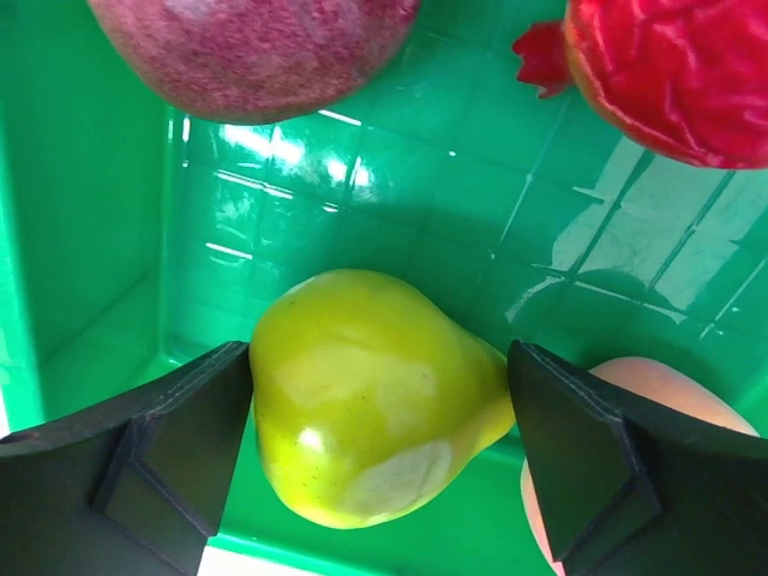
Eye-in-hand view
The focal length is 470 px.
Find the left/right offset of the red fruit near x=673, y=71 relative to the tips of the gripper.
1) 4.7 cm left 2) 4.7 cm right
2
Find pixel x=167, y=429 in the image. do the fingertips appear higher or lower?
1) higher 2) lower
1
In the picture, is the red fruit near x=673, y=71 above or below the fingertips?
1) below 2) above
2
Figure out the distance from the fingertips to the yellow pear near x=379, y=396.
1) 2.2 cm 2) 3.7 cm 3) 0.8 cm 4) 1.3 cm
2
